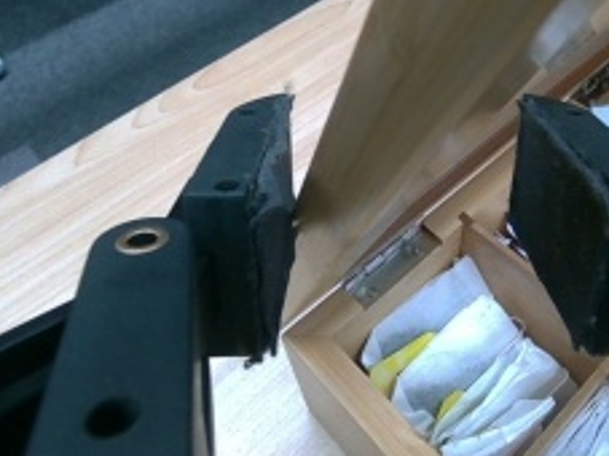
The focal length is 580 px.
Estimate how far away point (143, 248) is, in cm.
7.3
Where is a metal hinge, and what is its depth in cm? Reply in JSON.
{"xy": [387, 269], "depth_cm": 21.1}
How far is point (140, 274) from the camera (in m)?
0.067
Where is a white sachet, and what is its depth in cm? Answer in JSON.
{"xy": [476, 336], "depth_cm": 21.8}
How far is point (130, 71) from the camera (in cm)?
144.4
